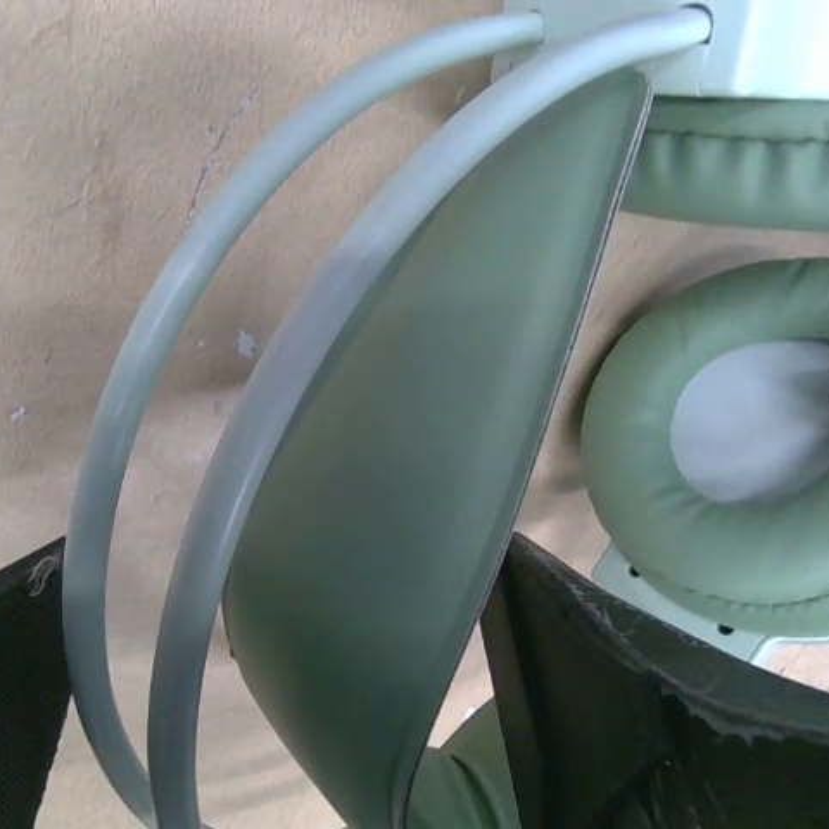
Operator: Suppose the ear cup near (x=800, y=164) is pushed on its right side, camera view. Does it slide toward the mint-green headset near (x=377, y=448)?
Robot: yes
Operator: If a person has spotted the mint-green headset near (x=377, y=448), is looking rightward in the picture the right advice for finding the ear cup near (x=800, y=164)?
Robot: yes
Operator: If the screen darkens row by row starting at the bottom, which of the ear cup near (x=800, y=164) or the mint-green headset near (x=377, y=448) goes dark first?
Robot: the mint-green headset
